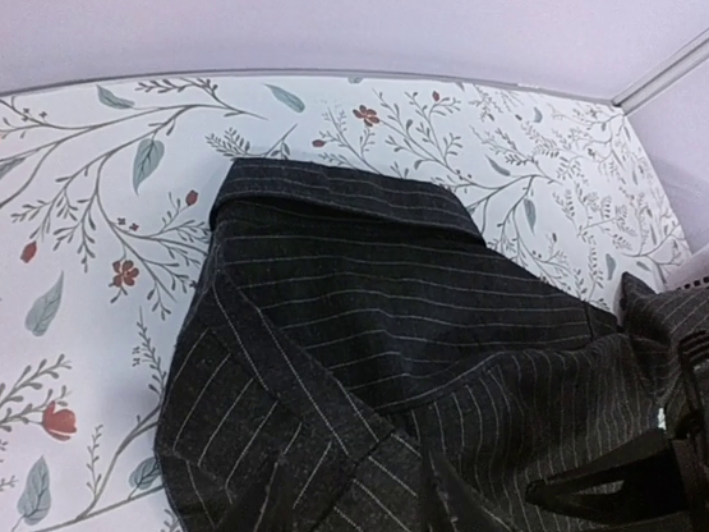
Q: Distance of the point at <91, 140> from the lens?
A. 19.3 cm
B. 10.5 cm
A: A
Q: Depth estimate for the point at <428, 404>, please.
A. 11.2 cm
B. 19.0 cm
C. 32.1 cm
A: B
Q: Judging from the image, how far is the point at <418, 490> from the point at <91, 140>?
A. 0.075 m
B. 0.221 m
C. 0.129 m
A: B
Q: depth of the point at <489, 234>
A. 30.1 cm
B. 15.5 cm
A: A
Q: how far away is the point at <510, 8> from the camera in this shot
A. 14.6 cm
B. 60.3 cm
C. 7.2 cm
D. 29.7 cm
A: D
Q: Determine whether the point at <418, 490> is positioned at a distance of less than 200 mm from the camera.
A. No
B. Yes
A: B
